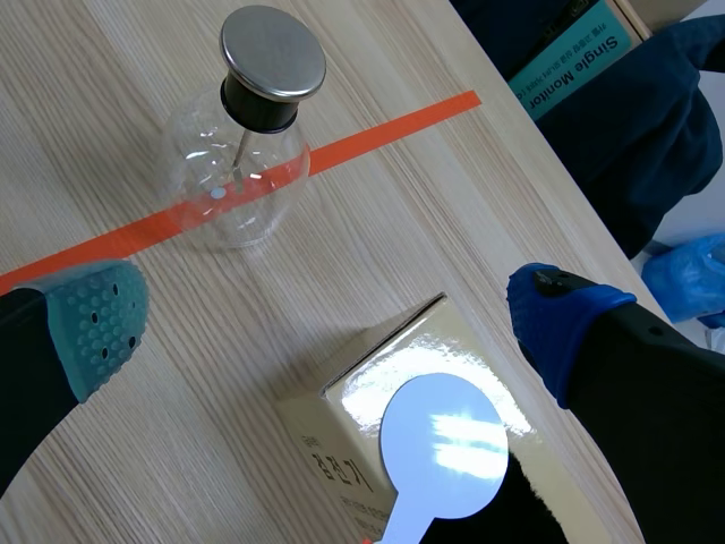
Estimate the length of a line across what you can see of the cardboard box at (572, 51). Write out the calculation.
True span ~ 7.6 cm
Edges: (555, 27), (593, 78)
Apparent span = sqrt((593 - 555)**2 + (78 - 27)**2) = 64 px
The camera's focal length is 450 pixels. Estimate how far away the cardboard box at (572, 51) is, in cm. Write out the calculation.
Distance = focal length * true span / apparent span = 450 * 7.6 / 64 = 53.4 cm
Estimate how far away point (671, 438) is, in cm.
6.7
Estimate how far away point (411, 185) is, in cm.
41.4
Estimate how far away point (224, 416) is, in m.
0.292
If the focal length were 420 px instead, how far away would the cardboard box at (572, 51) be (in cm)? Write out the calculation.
Distance = focal length * true span / apparent span = 420 * 7.6 / 64 = 49.9 cm
